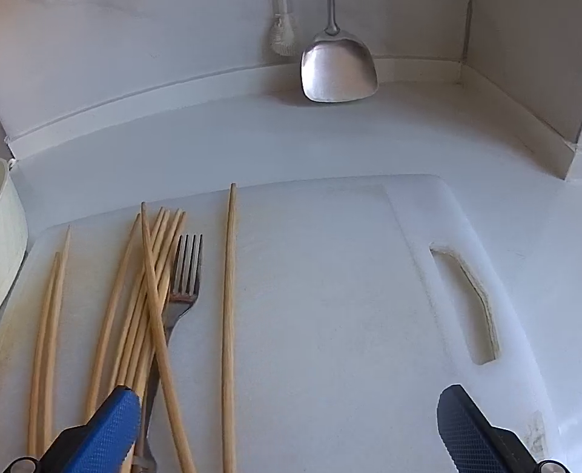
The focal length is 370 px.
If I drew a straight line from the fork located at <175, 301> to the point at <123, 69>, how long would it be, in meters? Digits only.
0.408

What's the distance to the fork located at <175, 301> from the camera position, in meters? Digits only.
0.237

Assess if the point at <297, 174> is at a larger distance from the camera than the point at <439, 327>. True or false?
True

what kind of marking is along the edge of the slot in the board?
brownish discoloration

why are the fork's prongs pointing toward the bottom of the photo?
they aren't, the prongs point toward the top of the photo.

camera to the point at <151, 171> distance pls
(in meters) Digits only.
0.386

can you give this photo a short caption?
thin wooden sticks and a fork on a board

